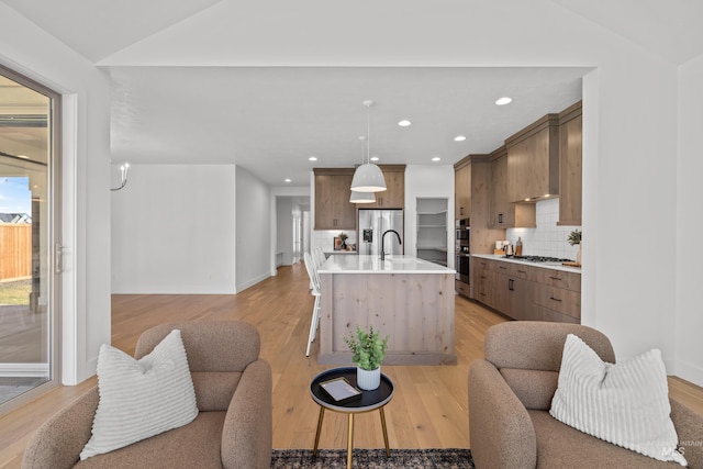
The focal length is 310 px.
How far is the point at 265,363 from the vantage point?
5.04 feet

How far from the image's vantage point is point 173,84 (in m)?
2.97

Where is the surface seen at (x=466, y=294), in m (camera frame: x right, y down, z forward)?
(2.14, 1.13, 5.85)

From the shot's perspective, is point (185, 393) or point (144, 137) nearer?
point (185, 393)

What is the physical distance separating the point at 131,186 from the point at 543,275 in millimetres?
7266

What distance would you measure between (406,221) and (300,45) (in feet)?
14.1

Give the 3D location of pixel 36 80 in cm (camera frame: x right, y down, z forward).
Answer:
(-234, -114, 233)

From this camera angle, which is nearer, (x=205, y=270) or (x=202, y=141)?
(x=202, y=141)

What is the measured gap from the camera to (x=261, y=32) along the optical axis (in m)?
2.62

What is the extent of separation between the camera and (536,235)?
192 inches

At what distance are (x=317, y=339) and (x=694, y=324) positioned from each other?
11.2 feet

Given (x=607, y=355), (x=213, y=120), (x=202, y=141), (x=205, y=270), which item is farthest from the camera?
(x=205, y=270)

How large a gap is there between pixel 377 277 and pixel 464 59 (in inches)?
80.5

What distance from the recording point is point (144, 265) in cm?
627

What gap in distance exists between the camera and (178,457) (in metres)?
1.09

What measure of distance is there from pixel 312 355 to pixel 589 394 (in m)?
2.41

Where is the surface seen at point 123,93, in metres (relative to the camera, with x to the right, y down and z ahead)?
(-2.34, -1.44, 3.22)

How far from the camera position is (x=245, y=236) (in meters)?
6.98

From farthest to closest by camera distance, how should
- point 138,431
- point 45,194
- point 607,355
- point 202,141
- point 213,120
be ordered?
point 202,141
point 213,120
point 45,194
point 607,355
point 138,431

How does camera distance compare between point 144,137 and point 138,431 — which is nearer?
point 138,431

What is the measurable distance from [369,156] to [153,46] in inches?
145

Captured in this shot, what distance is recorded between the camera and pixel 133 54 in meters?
2.66

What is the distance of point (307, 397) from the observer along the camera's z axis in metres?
2.36
